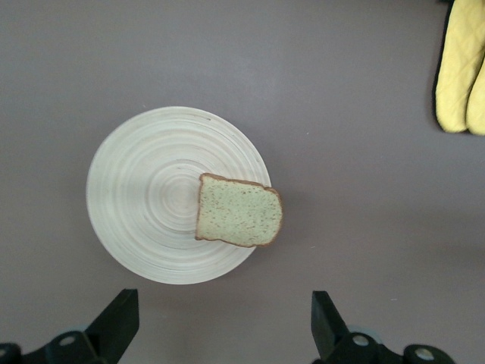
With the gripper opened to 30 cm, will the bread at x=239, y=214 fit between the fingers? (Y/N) Y
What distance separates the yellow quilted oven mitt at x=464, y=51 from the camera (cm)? Around 49.4 cm.
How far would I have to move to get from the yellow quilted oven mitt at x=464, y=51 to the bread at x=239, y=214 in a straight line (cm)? ~46.9 cm
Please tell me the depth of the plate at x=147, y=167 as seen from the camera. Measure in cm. Approximately 48.9 cm.
